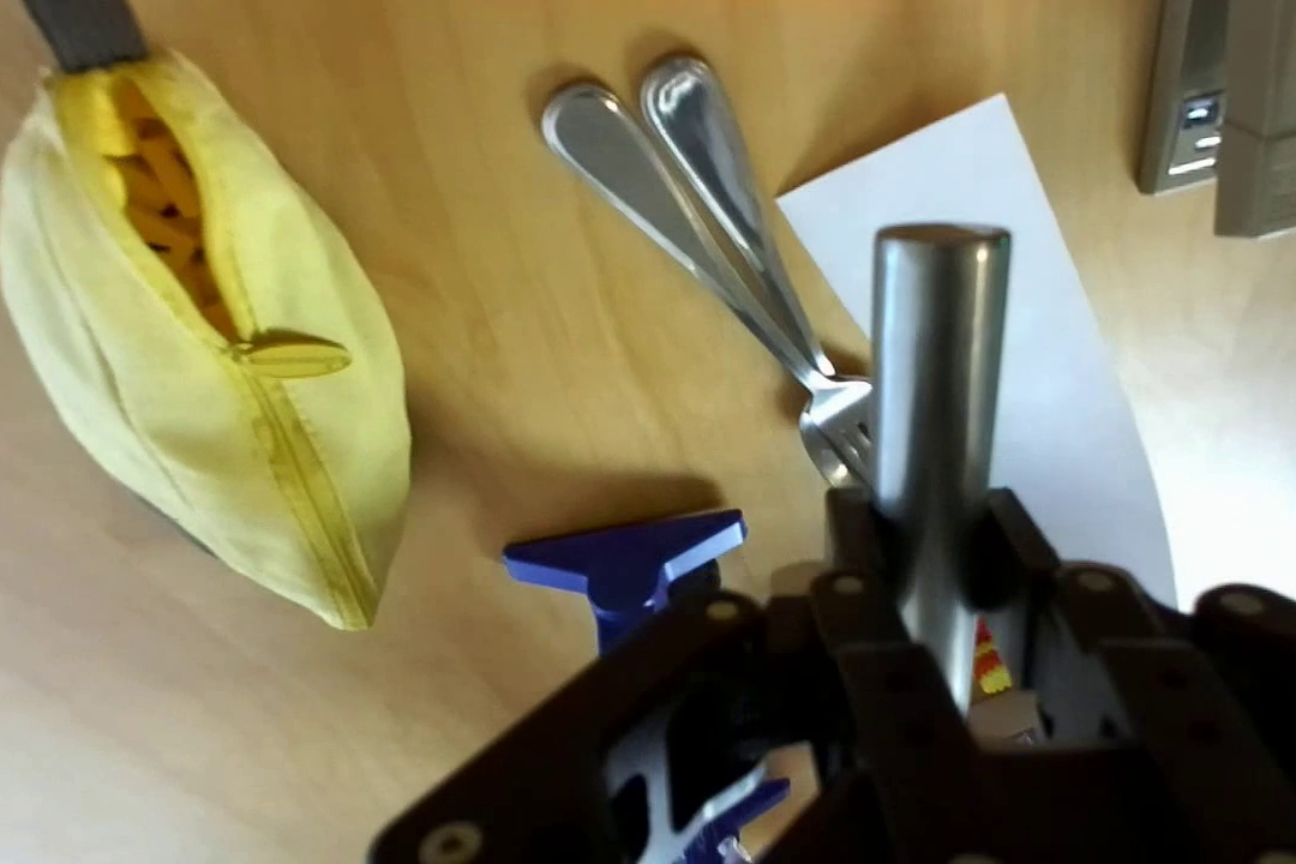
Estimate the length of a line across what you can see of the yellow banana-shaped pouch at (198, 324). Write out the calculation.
Physical span ~ 16.3 cm
Endpoints: (25, 120), (393, 553)
Span in pixels = sqrt((393 - 25)**2 + (553 - 120)**2) = 568 px
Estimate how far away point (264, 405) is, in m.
0.24
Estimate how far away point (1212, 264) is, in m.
0.32
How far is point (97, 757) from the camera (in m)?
0.41
